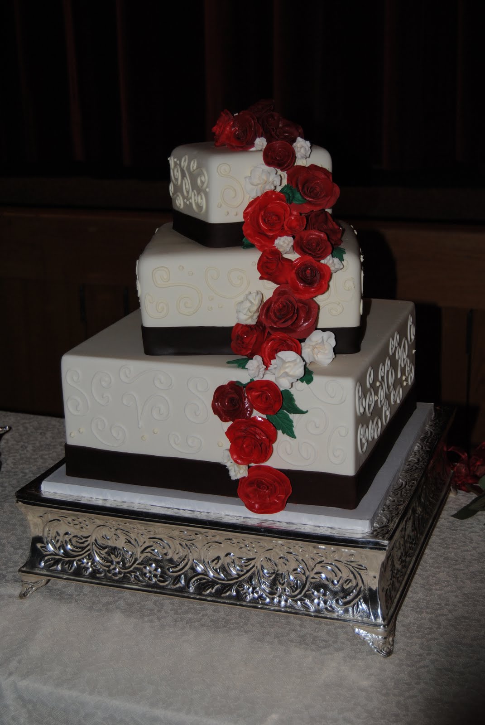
Looking at this picture, how long is the silver cake stand at 248,550?
0.43m.
How far away from the viewer does the cascade of red roses at 287,304 sit?
1.37m.
Determine the length of the bottom cake tier at 193,439.
0.39m.
What is the maximum extent of the cascade of red roses at 287,304?
0.44m.
What's the real length of the white cake board at 236,505, longest dimension?
0.39m.
